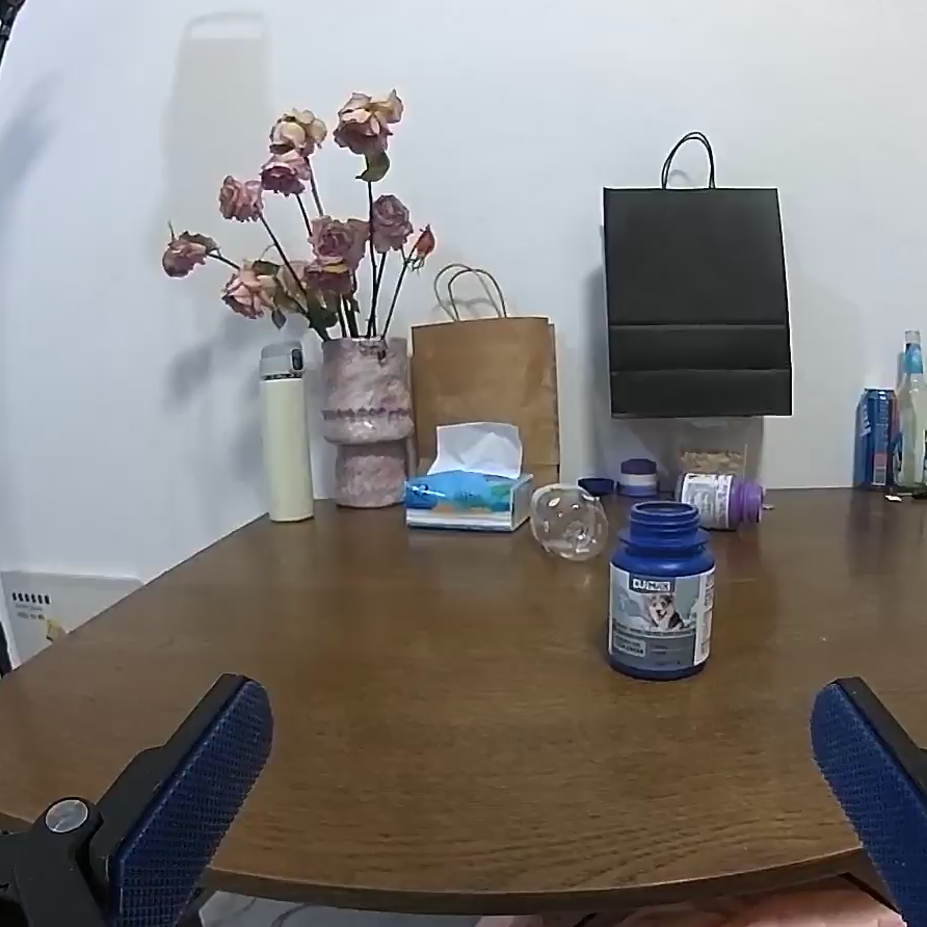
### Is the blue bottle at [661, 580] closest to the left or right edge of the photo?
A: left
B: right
B

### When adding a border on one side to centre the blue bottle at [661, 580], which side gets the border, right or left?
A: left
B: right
B

